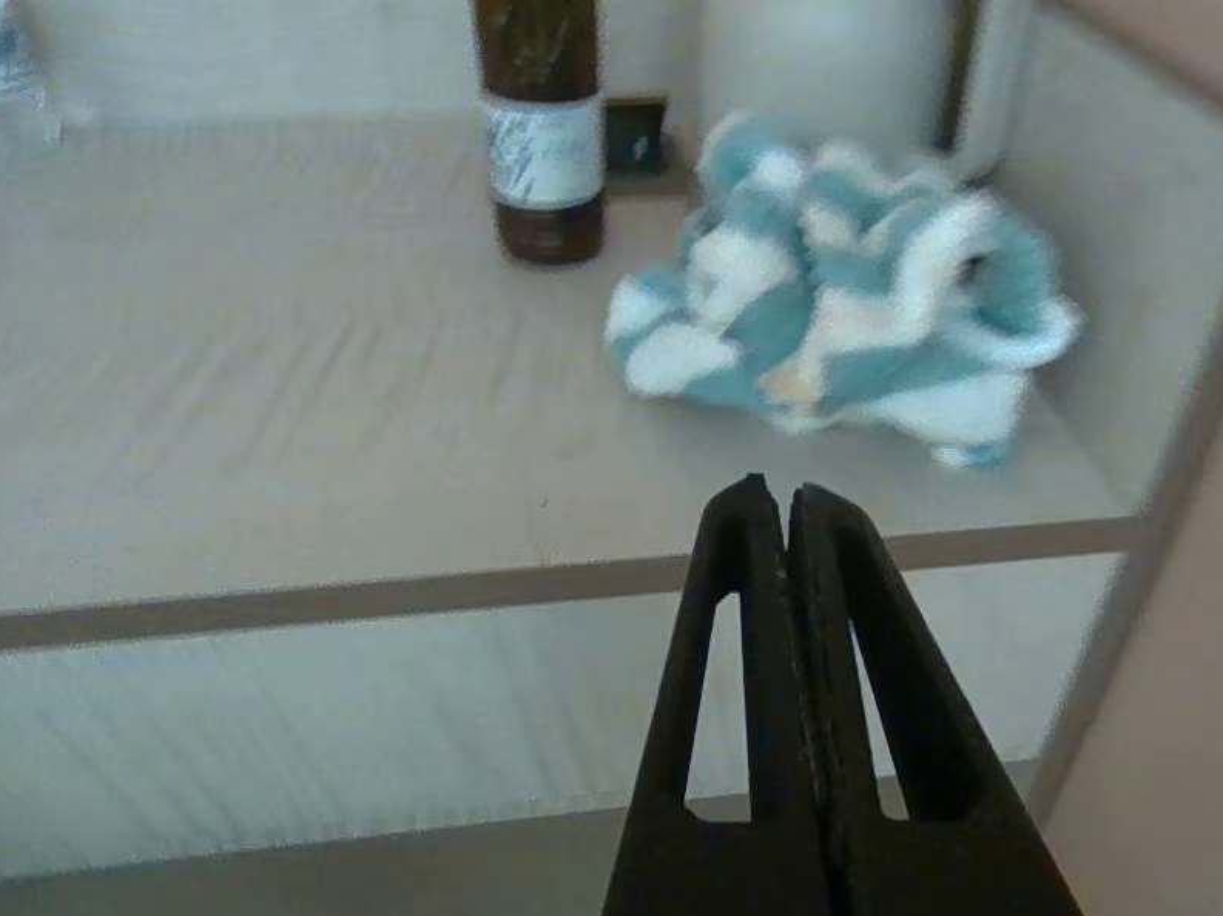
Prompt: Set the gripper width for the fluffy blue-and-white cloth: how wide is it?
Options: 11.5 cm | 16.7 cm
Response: 16.7 cm

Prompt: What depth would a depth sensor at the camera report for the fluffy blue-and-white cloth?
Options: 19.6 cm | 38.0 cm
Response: 38.0 cm

